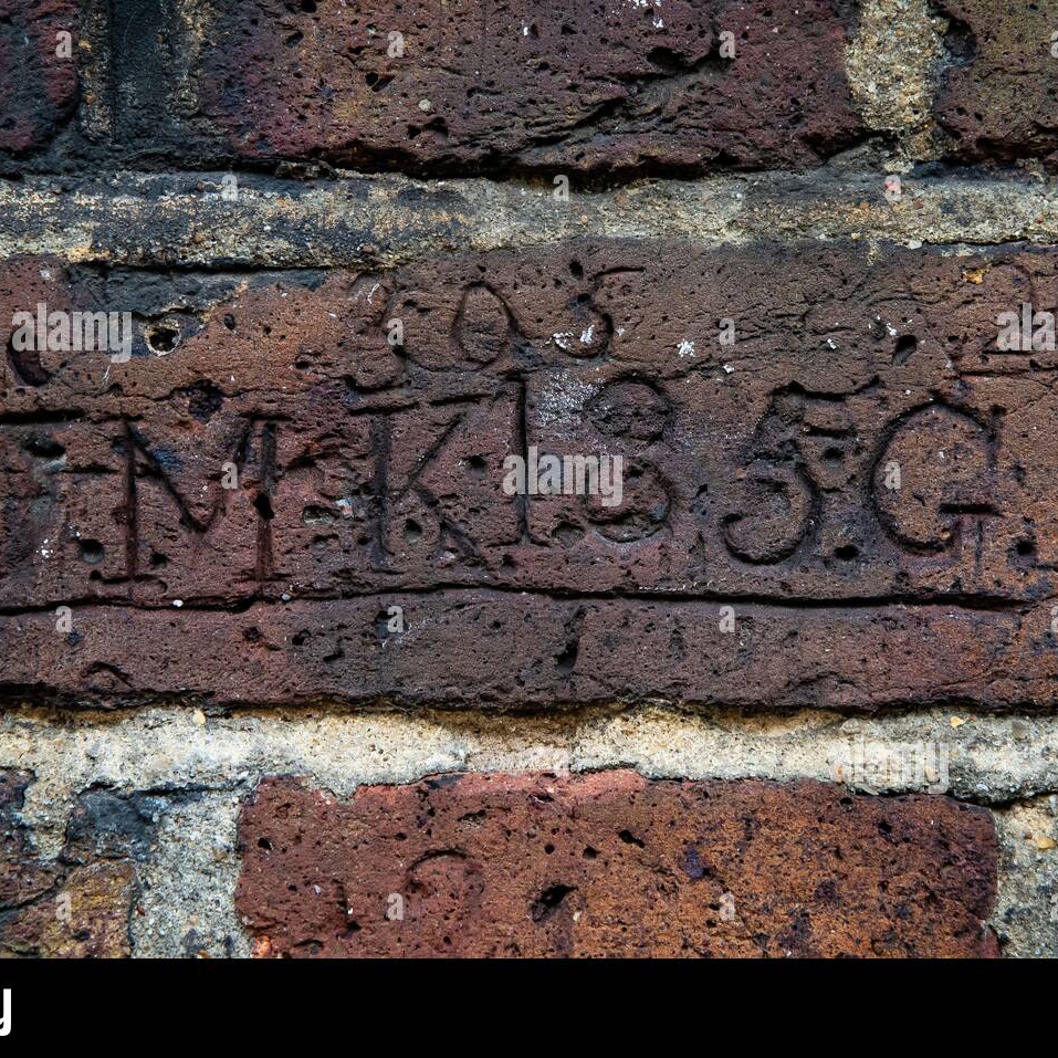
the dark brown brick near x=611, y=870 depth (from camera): 21.9 cm.
